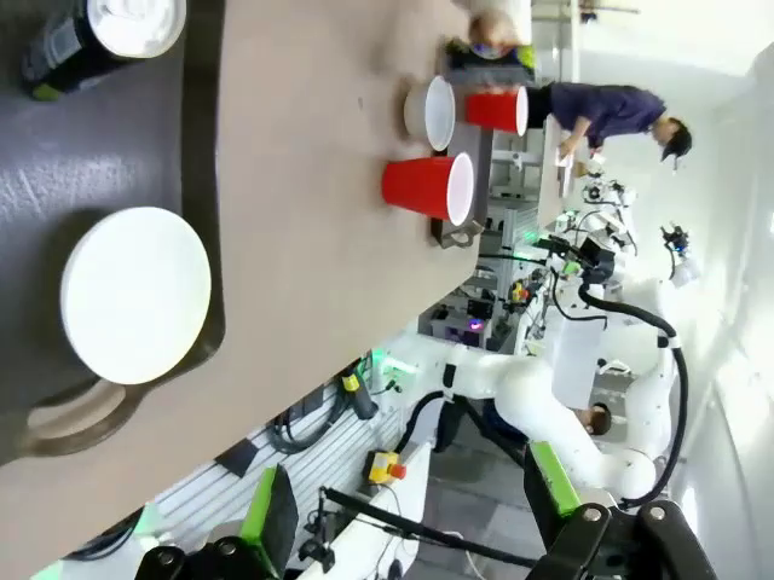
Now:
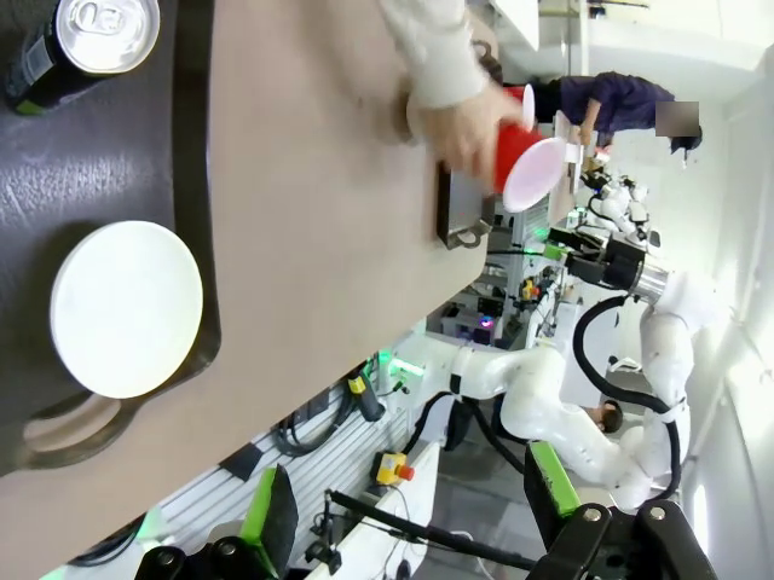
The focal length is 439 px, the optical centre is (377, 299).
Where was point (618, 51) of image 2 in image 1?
[610, 56]
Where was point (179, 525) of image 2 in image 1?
[176, 521]
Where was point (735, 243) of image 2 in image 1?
[725, 247]
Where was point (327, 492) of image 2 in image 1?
[321, 489]
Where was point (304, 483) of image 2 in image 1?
[297, 482]
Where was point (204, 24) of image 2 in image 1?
[216, 19]
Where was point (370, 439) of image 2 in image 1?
[363, 438]
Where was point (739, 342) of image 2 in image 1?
[727, 345]
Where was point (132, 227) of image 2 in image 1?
[143, 213]
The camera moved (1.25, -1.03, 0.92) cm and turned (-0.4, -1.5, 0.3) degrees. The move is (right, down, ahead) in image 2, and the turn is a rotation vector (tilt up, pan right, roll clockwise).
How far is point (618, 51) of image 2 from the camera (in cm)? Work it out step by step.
Match in image 1: (610, 56)
Lens distortion: too large to triangulate
Depth by eye ≈ 427.1 cm
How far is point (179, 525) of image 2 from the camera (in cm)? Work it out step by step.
Match in image 1: (176, 521)
Lens distortion: too large to triangulate
Depth by eye ≈ 63.6 cm
